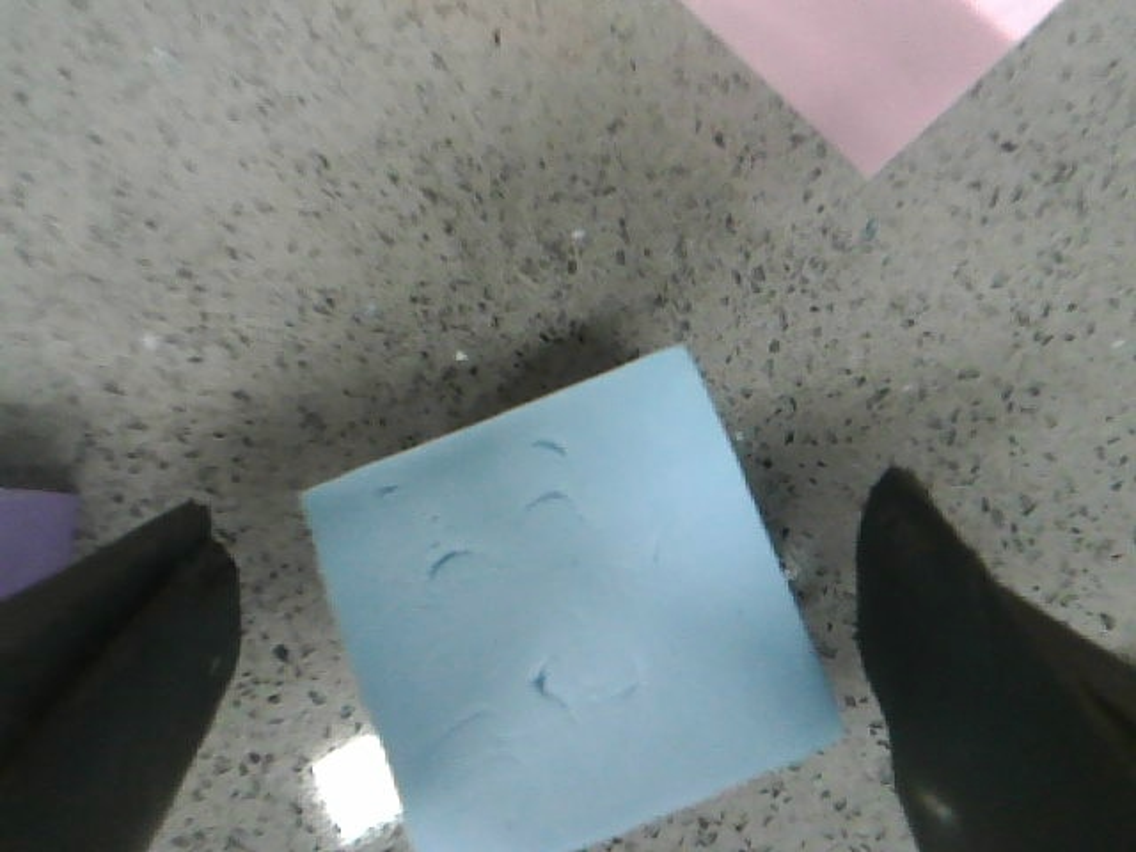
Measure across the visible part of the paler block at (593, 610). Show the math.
Physical span ≈ 5.9 cm
Edge pixels: (363, 700), (771, 541)
Span in pixels = √((771 − 363)² + (700 − 541)²) = 438 px
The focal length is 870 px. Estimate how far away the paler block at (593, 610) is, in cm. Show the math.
Depth = focal length × physical span ÷ span in pixels = 870 × 5.9 ÷ 438 = 11.7 cm
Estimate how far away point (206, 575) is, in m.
0.092
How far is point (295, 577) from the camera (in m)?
0.178
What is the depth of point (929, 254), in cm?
18.4
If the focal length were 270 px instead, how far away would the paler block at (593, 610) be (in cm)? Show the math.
Depth = focal length × physical span ÷ span in pixels = 270 × 5.9 ÷ 438 = 3.6 cm
